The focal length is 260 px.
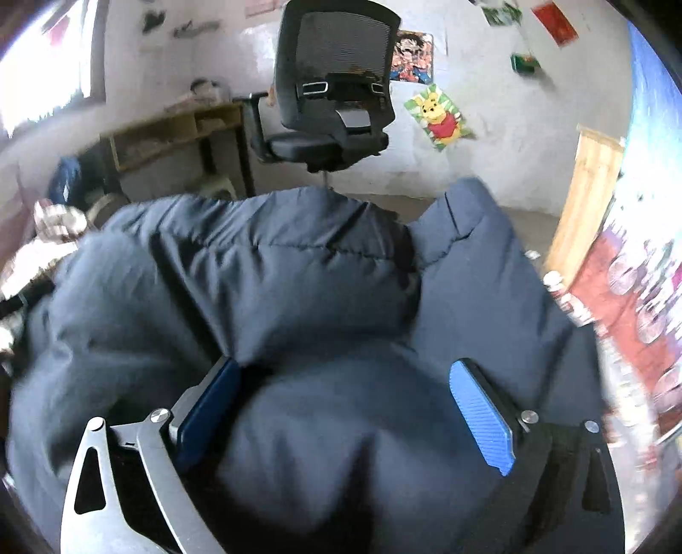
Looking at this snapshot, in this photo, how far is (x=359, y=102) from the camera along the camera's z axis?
708 millimetres

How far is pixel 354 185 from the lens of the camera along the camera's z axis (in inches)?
65.18

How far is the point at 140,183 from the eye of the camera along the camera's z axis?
1.00m

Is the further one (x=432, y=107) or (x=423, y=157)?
(x=423, y=157)

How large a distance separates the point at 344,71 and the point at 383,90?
0.580ft

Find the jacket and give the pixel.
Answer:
(299,298)

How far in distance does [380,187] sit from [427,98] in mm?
689

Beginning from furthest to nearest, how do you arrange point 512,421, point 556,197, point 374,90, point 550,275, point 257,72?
point 556,197 > point 257,72 > point 550,275 > point 374,90 > point 512,421

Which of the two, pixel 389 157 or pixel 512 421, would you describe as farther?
pixel 389 157

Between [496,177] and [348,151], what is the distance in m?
1.28

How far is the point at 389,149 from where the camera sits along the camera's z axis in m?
1.47

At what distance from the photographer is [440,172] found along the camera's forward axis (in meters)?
1.51

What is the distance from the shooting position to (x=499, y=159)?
1366 millimetres

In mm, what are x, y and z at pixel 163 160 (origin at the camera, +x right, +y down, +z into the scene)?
(-1052, -745, 1139)

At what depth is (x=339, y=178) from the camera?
5.357 ft

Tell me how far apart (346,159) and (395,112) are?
34.23 inches

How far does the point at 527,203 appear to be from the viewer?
1506 millimetres

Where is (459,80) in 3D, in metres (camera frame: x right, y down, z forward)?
(0.703, -1.255, 1.095)
